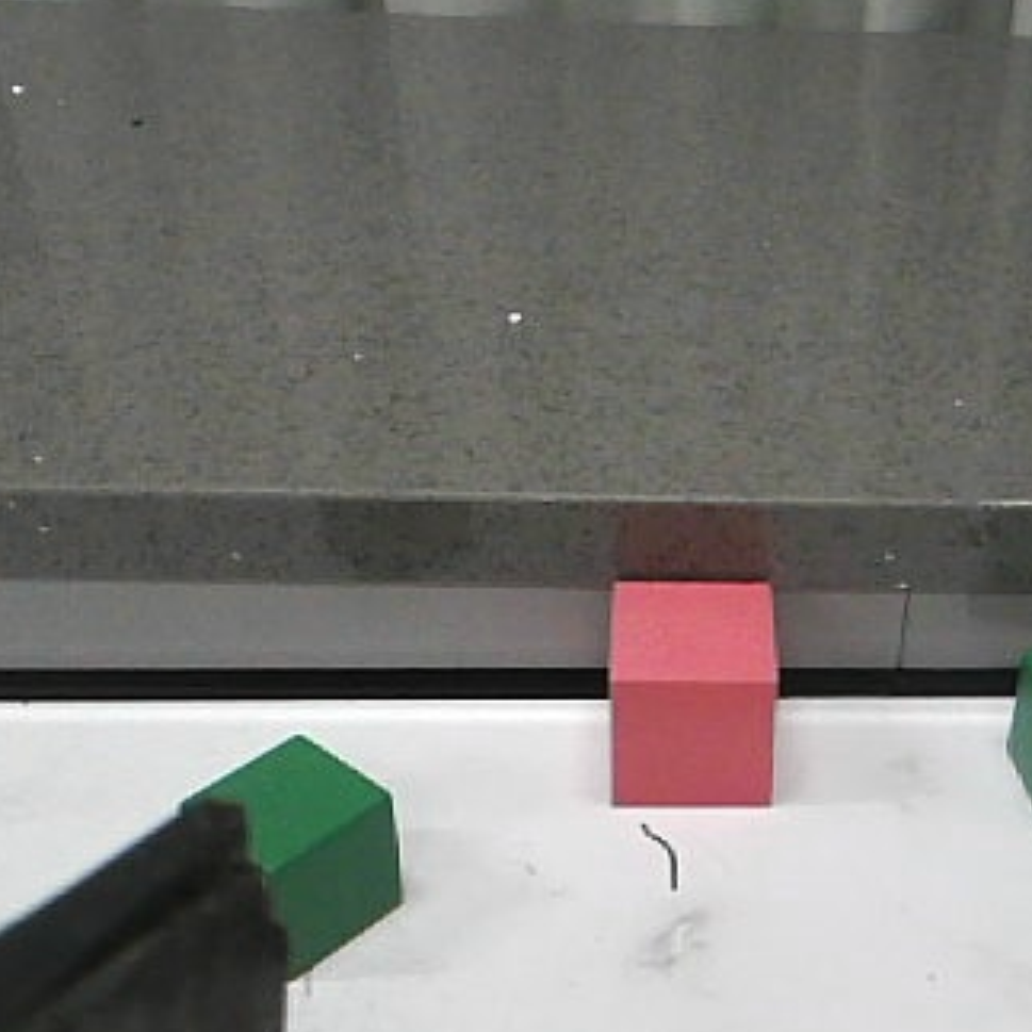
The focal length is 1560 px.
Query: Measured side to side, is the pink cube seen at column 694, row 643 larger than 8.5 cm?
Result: No
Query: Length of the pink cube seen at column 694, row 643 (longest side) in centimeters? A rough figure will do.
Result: 8 cm
